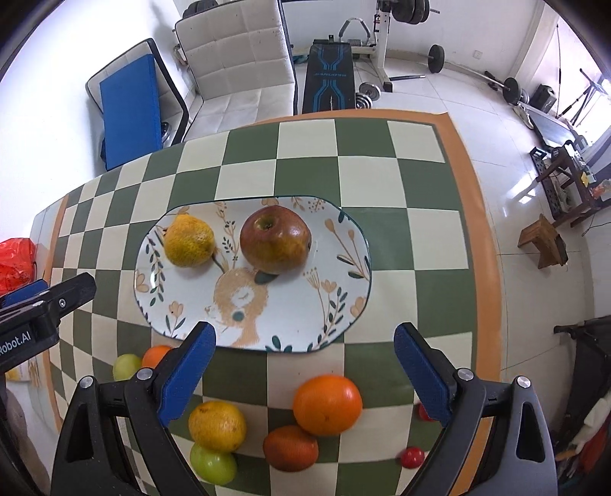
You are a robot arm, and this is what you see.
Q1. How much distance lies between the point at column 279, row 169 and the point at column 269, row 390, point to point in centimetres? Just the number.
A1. 26.0

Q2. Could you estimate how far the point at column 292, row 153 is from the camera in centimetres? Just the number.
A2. 28.7

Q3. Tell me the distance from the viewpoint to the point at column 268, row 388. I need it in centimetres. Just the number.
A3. 22.1

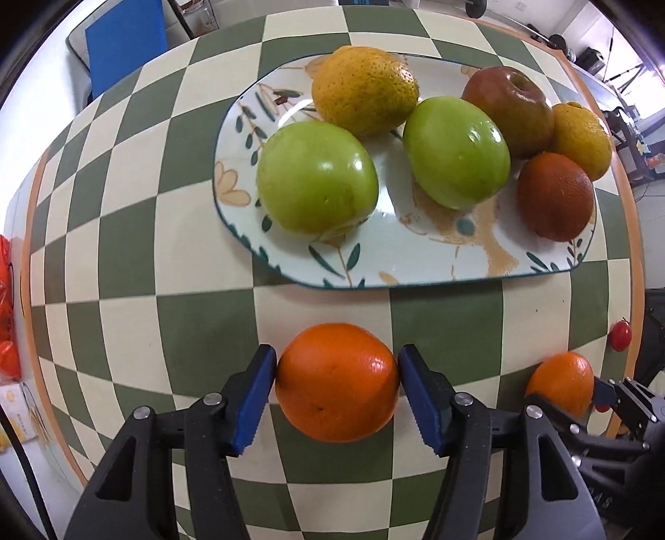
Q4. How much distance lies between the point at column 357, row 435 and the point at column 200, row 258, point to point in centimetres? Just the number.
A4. 14.4

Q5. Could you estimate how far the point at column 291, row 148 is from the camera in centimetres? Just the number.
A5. 9.3

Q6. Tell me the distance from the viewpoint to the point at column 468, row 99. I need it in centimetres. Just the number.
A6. 10.2

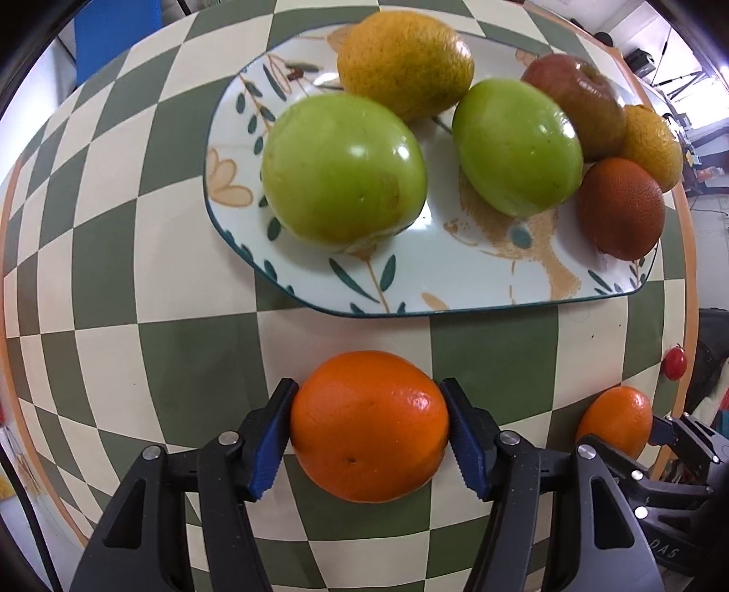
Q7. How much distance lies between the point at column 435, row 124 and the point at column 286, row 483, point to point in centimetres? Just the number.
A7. 18.2

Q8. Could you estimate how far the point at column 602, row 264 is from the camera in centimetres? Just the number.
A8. 11.4

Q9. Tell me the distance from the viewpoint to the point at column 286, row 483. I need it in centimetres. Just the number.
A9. 11.2

